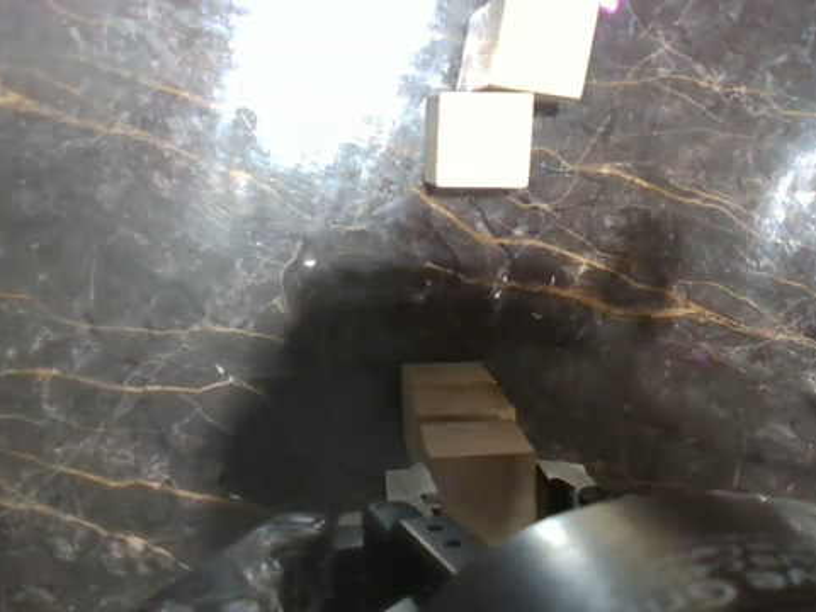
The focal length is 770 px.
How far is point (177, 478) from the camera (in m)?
0.30
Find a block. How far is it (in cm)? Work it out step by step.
Position in the image: (480, 121)
Endpoints: (478, 92), (478, 187)
Size in pixels = 187 − 92 = 95 px
True size ≈ 3.0 cm
Depth = focal length × true size ÷ size in pixels = 770 × 3.0 ÷ 95 = 24.3 cm
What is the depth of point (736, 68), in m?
0.27
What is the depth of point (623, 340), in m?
0.29
